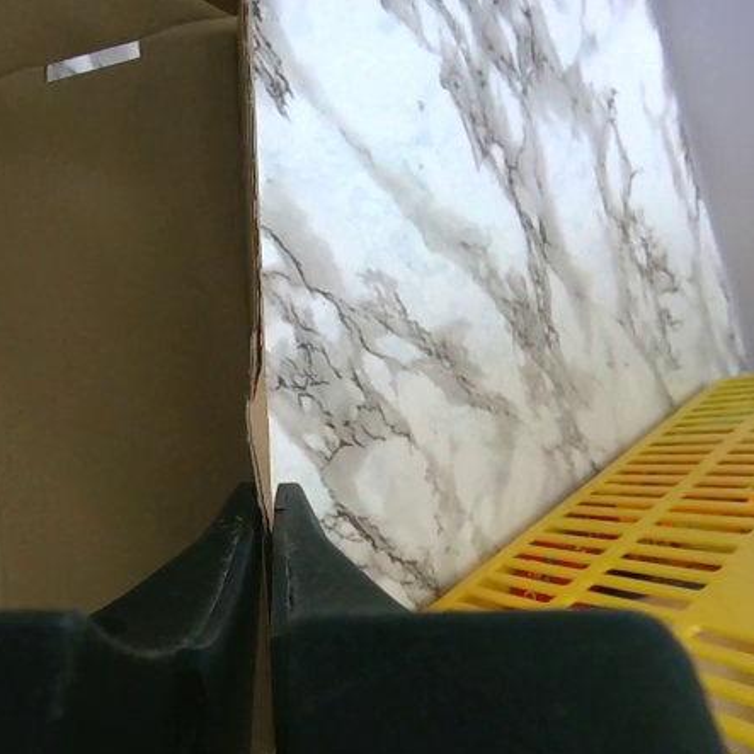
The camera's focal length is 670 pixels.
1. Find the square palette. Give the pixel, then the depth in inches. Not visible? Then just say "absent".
absent
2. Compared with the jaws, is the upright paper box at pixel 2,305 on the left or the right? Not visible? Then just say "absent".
Left
